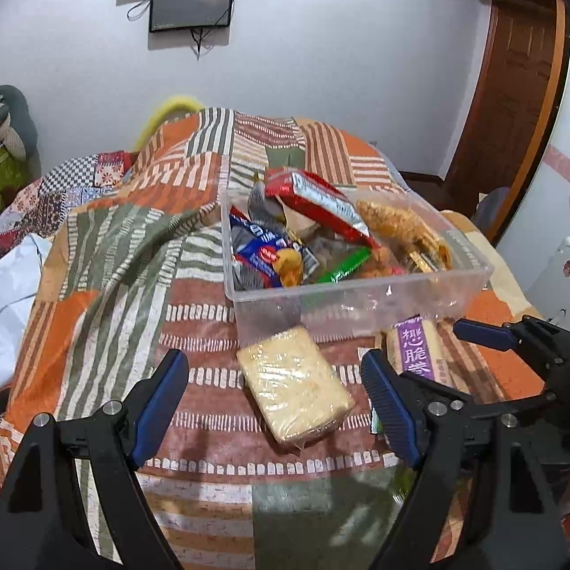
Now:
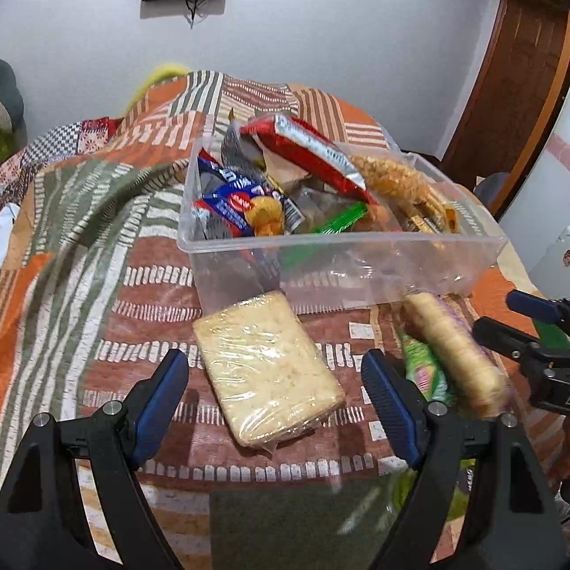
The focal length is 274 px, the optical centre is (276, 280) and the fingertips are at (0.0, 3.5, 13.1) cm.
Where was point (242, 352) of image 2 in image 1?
[276, 373]
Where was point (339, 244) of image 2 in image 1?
[348, 288]
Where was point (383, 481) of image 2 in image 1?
[388, 472]
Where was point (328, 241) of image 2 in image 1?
[339, 288]
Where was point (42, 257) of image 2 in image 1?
[85, 293]
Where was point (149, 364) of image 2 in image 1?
[197, 386]
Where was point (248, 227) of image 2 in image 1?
[275, 275]
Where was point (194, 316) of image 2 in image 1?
[230, 346]
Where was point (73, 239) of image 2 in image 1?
[116, 279]
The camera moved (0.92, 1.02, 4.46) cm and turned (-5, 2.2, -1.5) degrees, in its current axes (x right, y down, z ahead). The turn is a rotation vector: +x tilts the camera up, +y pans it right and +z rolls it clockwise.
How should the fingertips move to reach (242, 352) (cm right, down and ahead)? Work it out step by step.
Same point in image 1: (276, 373)
Lens distortion: small
With the camera's turn undone = (276, 373) rotated by (5, -2.2, 1.5) degrees = (264, 347)
Disparity in x = 264 - 242 = 22 px
Pixels from centre = 264 - 276 = -12 px
Depth = (focal length * move right - pixels from centre * move ahead) / disparity = (274 * 0.92 - (-12) * 4.46) / 22 = (252.08 - (-53.52)) / 22 = 305.6 / 22 = 13.9 cm
Right of the camera = (x - centre x) * depth / focal length = (242 - 276) * 13.9 / 274 = -1.7 cm
Down from the camera = (y - centre y) * depth / focal length = (352 - 280) * 13.9 / 274 = 3.7 cm
Offset = (right, down, depth) - fingertips = (-1.7, 3.7, 13.9) - (0.0, 3.5, 13.1) = (-1.7, 0.2, 0.8) cm
Between the fingers? maybe
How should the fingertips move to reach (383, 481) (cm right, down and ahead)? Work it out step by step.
Same point in image 1: (388, 472)
Lens distortion: too large to triangulate
Depth: about 11.2 cm
Right of the camera: about 5.9 cm
Down from the camera: about 11.0 cm
Offset = (right, down, depth) - fingertips = (5.9, 11.0, 11.2) - (0.0, 3.5, 13.1) = (5.9, 7.5, -1.9) cm
Between the fingers? no
